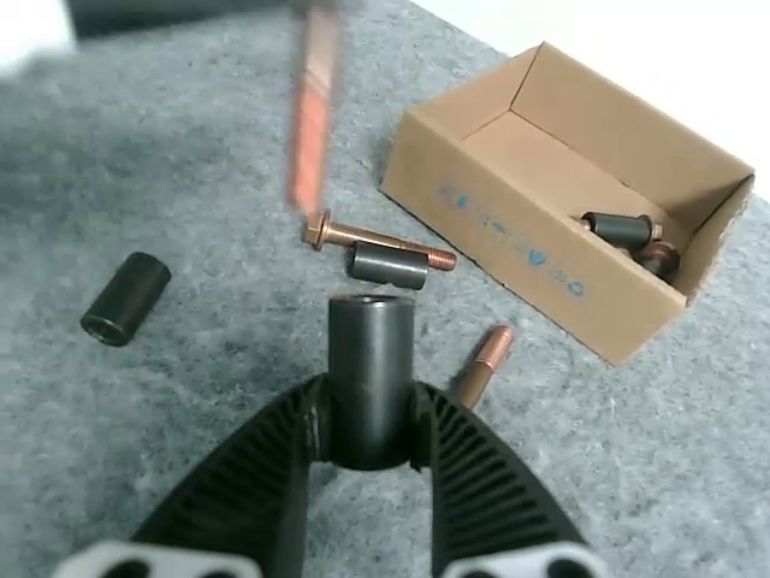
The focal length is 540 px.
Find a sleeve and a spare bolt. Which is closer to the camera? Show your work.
Sleeve: at (369, 342), depth ≈ 11.1 cm
Spare bolt: at (361, 236), depth ≈ 25.6 cm
Depths: 11.1 < 25.6
Closer to the camera: sleeve
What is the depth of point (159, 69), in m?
0.31
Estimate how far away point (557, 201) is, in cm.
32.5
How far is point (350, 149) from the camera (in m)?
0.31
